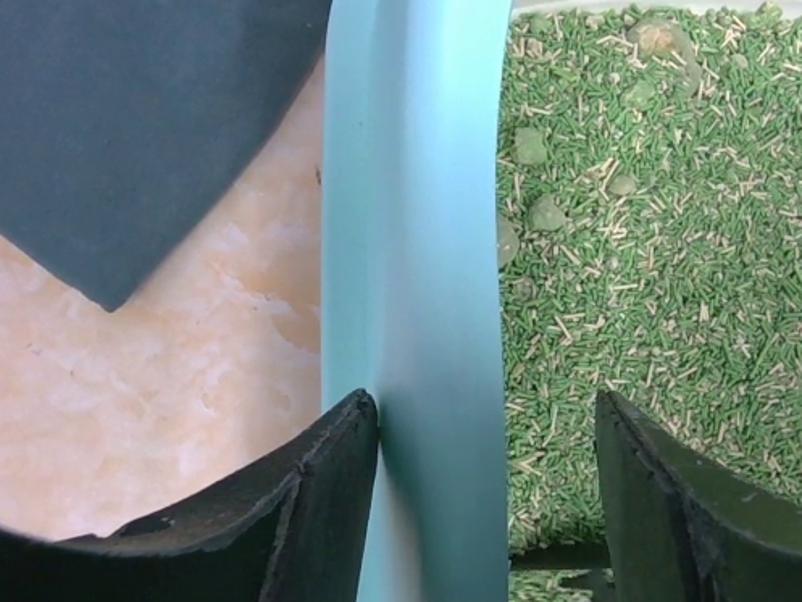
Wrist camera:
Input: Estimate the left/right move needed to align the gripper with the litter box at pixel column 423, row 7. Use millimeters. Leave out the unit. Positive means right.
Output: -12
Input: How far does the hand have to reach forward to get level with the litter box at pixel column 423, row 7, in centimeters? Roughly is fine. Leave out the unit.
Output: 3
